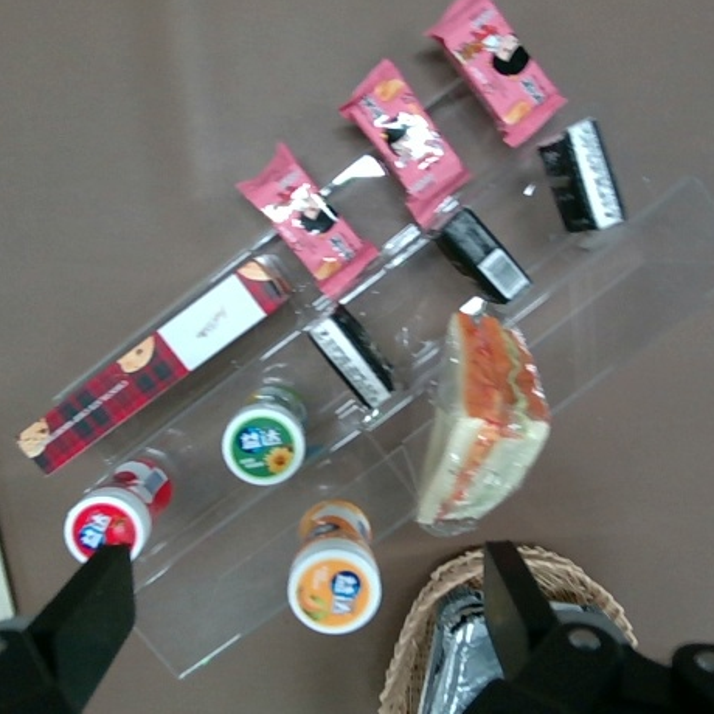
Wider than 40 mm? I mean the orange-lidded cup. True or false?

True

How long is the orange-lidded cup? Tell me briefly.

Estimated 91 mm.

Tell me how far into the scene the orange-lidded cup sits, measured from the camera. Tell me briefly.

I'd estimate 352 mm.

